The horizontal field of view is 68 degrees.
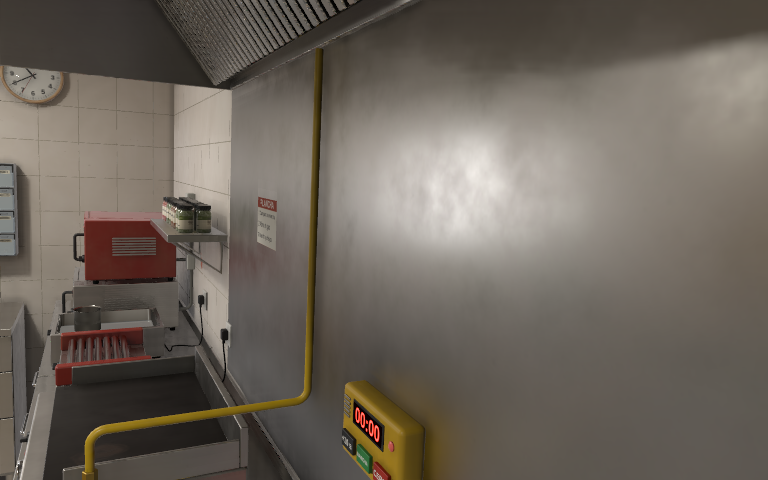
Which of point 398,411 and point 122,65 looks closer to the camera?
point 398,411

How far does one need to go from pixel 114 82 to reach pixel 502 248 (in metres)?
3.291

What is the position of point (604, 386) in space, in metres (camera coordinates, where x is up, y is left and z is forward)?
(-0.148, -0.222, 0.577)

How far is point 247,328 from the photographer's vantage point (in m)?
1.902

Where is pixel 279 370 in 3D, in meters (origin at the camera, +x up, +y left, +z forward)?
(-0.360, 0.288, 1.581)

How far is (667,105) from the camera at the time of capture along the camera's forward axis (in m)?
0.511

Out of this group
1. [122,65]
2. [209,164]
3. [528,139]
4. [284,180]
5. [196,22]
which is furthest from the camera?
[209,164]

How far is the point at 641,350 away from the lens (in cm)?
53.8

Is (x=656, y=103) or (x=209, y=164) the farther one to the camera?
(x=209, y=164)

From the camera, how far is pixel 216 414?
1226 mm

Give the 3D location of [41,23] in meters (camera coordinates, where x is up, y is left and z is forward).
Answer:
(0.672, 1.063, 1.777)

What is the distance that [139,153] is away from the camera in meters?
3.467

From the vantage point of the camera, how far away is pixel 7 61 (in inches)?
68.89

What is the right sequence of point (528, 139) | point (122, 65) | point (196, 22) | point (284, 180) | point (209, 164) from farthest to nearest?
point (209, 164)
point (122, 65)
point (196, 22)
point (284, 180)
point (528, 139)

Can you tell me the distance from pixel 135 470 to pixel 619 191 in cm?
115.3

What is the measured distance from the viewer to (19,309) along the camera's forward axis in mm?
3111

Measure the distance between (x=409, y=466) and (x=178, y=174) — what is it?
9.513ft

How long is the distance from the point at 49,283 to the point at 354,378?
9.538 feet

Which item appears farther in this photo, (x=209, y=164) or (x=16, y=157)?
(x=16, y=157)

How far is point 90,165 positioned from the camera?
3.356 meters

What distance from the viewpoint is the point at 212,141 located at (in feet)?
7.980

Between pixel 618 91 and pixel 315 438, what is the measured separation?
1.055 m

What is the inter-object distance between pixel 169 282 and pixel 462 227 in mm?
2333
